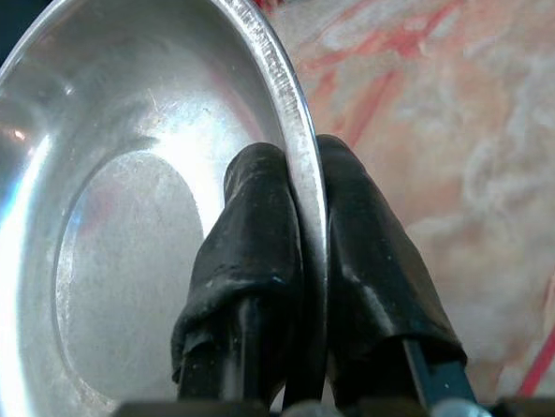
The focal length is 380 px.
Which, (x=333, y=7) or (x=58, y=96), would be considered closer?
(x=58, y=96)

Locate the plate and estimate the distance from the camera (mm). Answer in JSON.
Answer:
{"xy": [127, 218], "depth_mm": 140}

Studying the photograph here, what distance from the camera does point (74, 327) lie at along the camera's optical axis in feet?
0.484

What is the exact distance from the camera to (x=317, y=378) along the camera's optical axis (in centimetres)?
6.4

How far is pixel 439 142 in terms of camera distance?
0.276 meters

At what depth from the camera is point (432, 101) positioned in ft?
1.002

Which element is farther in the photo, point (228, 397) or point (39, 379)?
point (39, 379)

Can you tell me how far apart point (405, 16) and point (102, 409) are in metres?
0.421

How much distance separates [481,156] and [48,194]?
0.250 metres

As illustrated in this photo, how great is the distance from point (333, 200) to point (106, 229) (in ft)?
0.366

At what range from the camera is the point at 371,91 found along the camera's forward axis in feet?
1.182

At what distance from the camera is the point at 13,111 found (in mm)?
163

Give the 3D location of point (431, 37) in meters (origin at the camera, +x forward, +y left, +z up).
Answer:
(0.350, -0.145, 0.161)

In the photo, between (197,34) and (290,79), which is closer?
(290,79)

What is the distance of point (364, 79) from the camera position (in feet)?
1.234

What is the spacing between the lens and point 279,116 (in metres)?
0.073

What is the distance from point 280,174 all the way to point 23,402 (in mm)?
146

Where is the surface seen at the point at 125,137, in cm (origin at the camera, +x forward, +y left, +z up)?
(15.3, 6.1, 2.9)
